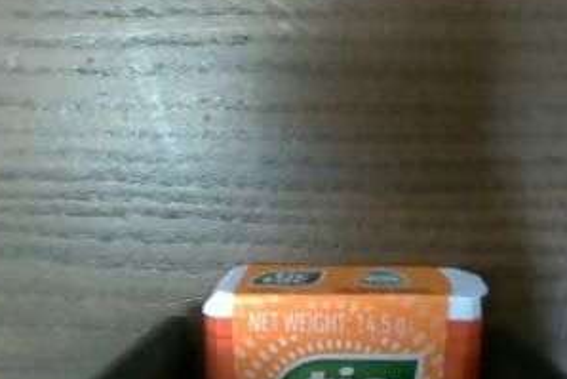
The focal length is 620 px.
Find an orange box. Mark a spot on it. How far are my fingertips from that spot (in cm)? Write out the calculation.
Where the fingertips would meet: at (326, 363), depth: about 9.6 cm
Orange box: at (345, 343), depth: about 8.0 cm
Forward = object depth - fingertip depth = 8.0 - 9.6 = -1.6 cm
Right of the fingertips: about 0.2 cm
Down from the fingertips: about -0.9 cm
Total distance = sqrt(forward^2 + right^2 + down^2) = sqrt((-1.6)^2 + 0.2^2 + (-0.9)^2) = 1.8 cm
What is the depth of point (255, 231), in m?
0.097
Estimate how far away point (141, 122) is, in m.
0.095
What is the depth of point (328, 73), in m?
0.095
